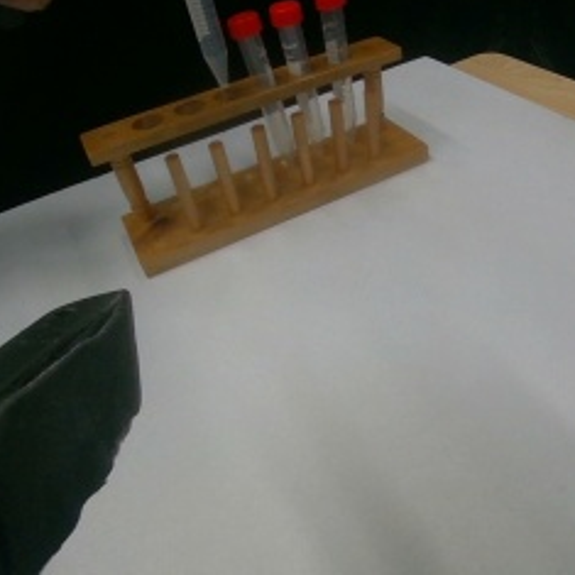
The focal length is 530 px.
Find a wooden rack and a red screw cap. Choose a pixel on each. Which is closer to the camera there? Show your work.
Wooden rack: pixel (211, 214), depth ~ 39.3 cm
Red screw cap: pixel (243, 23), depth ~ 34.8 cm
Depths: 34.8 < 39.3
Answer: red screw cap
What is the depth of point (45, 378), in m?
0.063
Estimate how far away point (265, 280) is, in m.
0.357
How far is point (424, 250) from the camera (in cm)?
35.8
